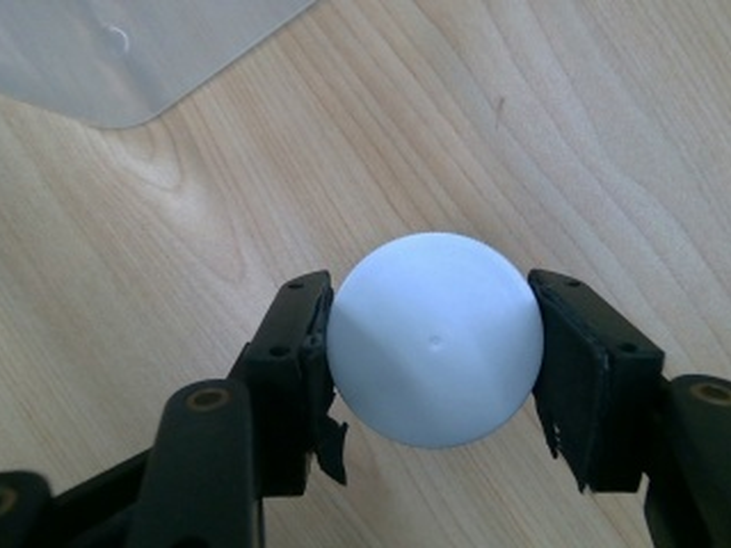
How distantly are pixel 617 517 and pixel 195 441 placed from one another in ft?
0.52

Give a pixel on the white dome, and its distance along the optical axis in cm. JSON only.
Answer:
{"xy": [435, 332], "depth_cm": 8.7}

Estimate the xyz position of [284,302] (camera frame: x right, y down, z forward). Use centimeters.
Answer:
(-1.5, 0.5, 9.3)

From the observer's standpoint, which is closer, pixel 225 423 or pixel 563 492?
pixel 225 423

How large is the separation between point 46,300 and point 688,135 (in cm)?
21.8

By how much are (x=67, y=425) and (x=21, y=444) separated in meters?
0.02

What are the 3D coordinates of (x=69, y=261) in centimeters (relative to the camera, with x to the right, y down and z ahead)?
(-9.9, -0.4, 16.9)

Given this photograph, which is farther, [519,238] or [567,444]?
[519,238]

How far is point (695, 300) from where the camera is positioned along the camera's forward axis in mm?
156

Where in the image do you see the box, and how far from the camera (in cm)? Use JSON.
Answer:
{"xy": [76, 58], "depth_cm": 16.6}

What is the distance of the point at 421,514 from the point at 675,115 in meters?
0.15

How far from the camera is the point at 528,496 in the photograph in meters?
0.16

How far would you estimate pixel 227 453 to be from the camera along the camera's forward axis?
0.06 meters

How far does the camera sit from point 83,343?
0.17 meters

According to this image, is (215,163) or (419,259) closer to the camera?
(419,259)

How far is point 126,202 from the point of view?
6.57 inches

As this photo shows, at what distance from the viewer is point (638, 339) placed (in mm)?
72

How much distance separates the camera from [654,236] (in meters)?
0.16

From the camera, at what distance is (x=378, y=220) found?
161mm
